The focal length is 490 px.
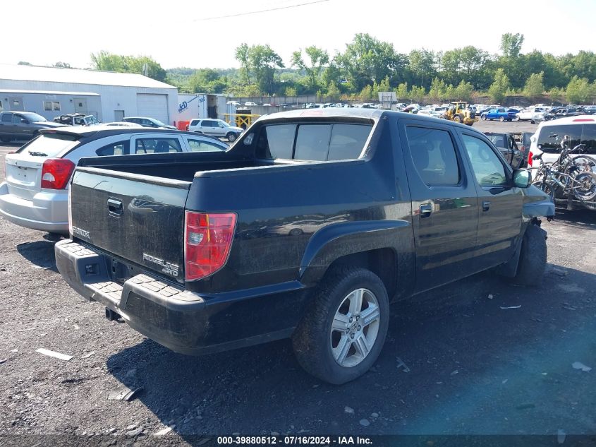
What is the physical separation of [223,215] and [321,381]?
163 cm

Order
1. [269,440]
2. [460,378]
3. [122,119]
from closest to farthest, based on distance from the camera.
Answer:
[269,440] → [460,378] → [122,119]

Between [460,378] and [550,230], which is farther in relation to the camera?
[550,230]

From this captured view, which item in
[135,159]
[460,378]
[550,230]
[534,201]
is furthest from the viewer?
[550,230]

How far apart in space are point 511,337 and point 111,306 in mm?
3484

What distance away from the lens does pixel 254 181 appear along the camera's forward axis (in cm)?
298

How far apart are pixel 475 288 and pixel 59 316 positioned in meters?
4.58

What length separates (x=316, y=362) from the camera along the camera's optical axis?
341cm

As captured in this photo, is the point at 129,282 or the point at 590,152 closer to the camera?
the point at 129,282

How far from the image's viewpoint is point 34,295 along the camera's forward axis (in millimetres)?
5293

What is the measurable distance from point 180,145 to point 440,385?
17.4ft

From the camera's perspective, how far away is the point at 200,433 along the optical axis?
10.1 feet

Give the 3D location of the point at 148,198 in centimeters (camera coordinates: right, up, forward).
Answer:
(-95, 16, 313)

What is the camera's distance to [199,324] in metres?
2.82

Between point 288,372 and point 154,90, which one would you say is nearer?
point 288,372

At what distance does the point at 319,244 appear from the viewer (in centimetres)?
327

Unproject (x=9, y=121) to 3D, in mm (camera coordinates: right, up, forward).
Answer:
(-15341, 5401, 26312)

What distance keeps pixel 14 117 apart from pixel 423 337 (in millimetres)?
27999

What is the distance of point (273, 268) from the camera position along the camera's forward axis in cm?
305

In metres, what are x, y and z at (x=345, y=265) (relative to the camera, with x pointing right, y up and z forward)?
(0.35, -0.30, 3.62)

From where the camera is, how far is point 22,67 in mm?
43094

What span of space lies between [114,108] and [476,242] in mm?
39439

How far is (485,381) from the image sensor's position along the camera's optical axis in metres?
3.75
